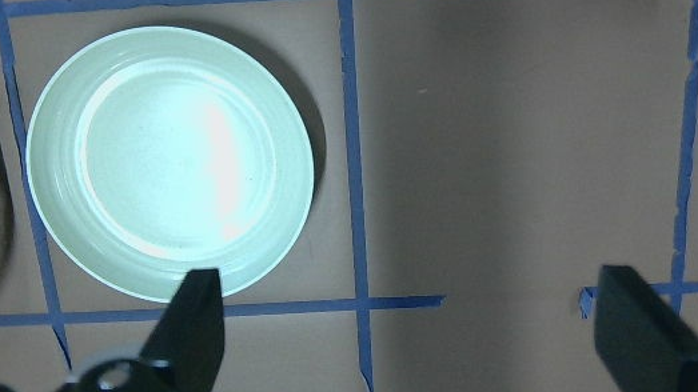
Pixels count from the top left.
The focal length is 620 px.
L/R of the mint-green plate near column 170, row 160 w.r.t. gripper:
Left.
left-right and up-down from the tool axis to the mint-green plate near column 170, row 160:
Left 16 centimetres and down 4 centimetres.
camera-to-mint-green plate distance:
45 centimetres.
